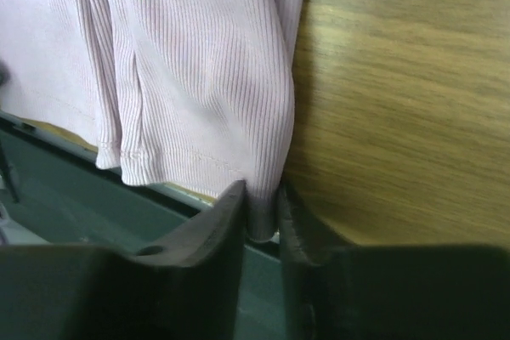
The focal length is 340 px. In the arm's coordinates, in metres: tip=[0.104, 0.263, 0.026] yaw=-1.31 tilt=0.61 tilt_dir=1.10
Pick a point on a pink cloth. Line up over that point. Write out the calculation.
Pink cloth: pixel (148, 46)
Going straight down, the gripper lands at: (261, 187)
Gap right in the image ≈ -0.044 m
Gap up in the image ≈ 0.060 m
Image right, in the arm's axes = (cos(yaw), sin(yaw)) = (cos(-1.31), sin(-1.31)) = (0.258, -0.966)
Image up, in the arm's axes = (-sin(yaw), cos(yaw)) = (0.966, 0.258)
Move = gap right · image right + gap up · image up = -0.044 · (0.258, -0.966) + 0.060 · (0.966, 0.258) = (0.047, 0.058) m
Goal = tip + move = (0.104, 0.263) + (0.047, 0.058) = (0.151, 0.321) m
Length of the move = √(0.047² + 0.058²) = 0.075 m
Already lined up (within 0.02 m)? 0.075 ≥ 0.02, so no
